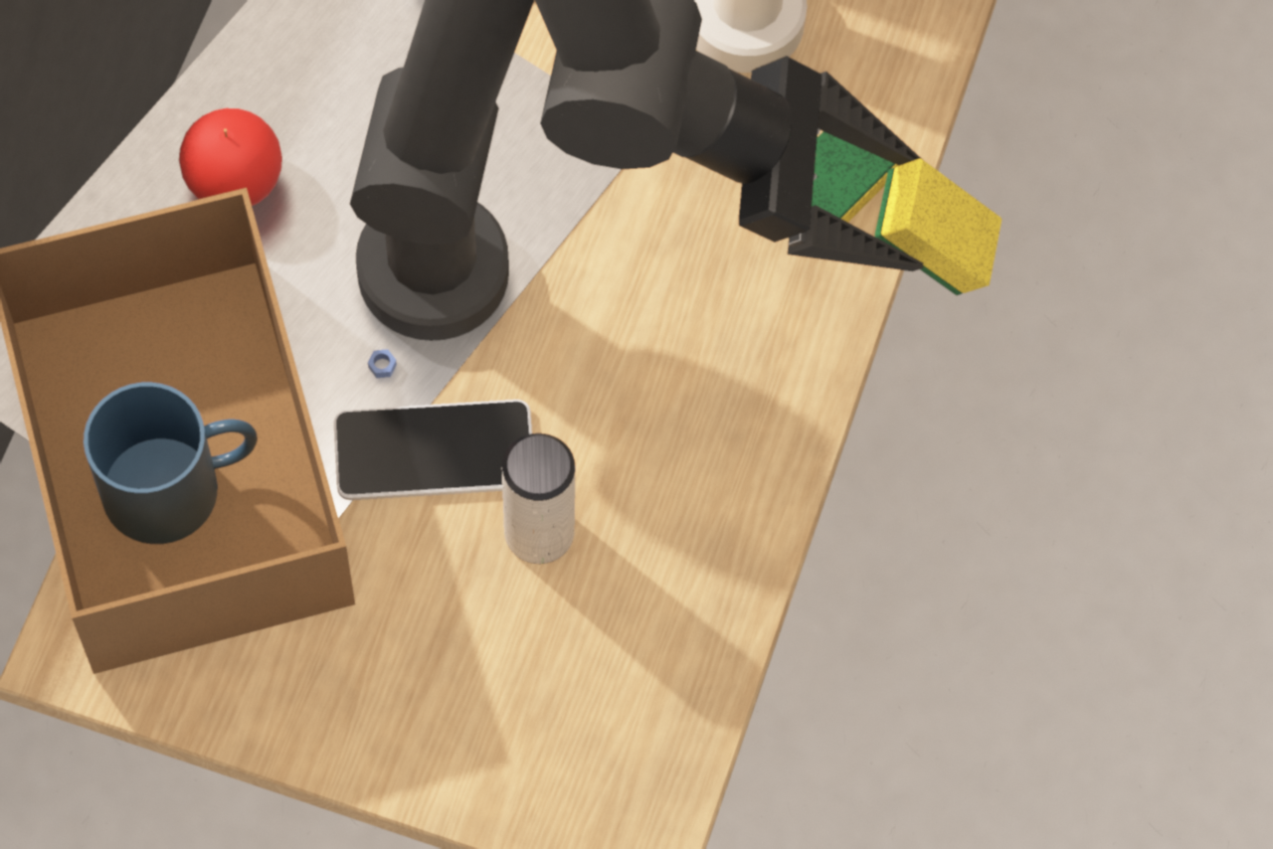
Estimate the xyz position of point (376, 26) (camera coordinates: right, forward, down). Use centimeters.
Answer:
(-21.1, 264.8, -32.3)

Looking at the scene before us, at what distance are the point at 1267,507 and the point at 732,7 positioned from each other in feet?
3.68

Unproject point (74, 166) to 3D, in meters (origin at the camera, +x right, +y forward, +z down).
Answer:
(-0.578, 3.359, -0.265)

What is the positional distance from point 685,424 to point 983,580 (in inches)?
37.90

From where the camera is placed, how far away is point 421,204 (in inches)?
92.28

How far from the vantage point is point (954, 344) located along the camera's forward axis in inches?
138.41

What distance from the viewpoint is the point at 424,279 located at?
8.177 feet

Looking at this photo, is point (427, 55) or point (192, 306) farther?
point (192, 306)

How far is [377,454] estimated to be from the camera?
248.9cm

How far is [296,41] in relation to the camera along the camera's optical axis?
8.664ft

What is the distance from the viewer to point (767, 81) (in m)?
2.25

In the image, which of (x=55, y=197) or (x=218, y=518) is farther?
(x=55, y=197)

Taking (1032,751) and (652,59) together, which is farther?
(1032,751)

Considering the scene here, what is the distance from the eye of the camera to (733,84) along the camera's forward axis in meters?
2.18

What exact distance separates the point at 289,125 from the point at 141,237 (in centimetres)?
19.9

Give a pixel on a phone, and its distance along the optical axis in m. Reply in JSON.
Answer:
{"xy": [426, 448], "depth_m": 2.492}

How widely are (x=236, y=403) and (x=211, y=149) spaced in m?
0.20

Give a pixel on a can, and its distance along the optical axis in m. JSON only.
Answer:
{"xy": [539, 497], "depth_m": 2.346}

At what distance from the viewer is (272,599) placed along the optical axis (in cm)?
239.1
